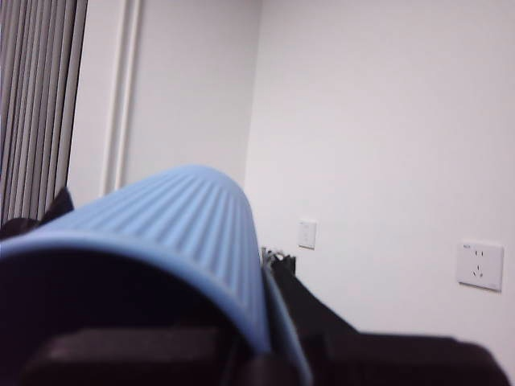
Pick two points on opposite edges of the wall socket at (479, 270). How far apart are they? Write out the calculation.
Real size: about 9.4 cm
Edges: (478, 287), (481, 242)
Size in pixels = sqrt((481 - 478)^2 + (287 - 242)^2) = 45 px
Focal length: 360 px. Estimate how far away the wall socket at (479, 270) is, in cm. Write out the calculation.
Distance from the camera = focal length * real size / size in pixels = 360 * 9.4 / 45 = 75.2 cm
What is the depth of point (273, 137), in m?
1.411
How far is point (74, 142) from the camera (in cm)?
129.4
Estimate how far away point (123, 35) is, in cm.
125.2
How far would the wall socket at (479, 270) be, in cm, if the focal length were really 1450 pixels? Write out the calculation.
Distance from the camera = focal length * real size / size in pixels = 1450 * 9.4 / 45 = 302.9 cm
